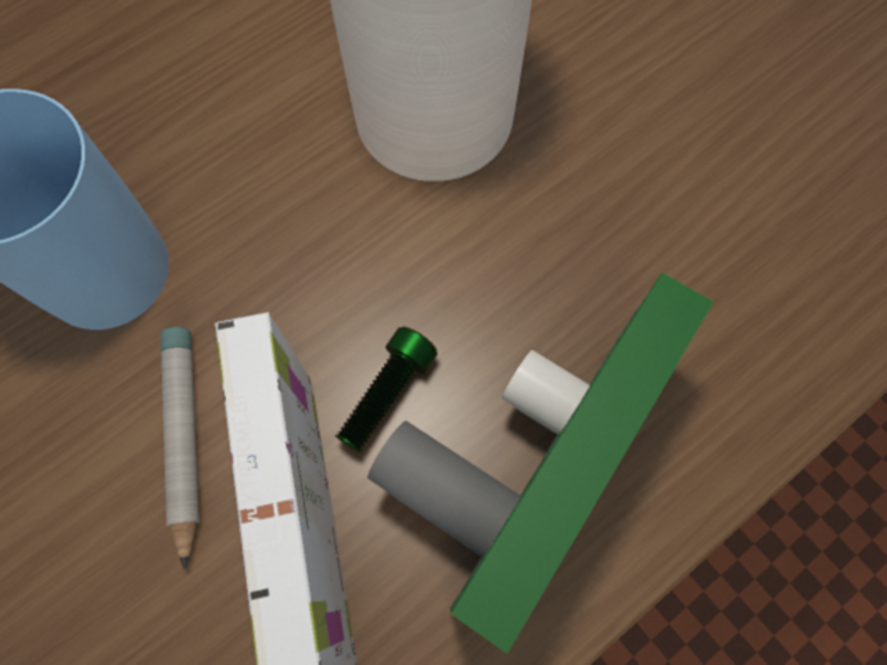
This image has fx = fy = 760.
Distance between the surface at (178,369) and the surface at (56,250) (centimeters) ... 8.7
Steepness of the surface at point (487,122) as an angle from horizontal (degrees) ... 89
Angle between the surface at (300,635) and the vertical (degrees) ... 90
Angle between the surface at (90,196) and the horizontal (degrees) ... 90
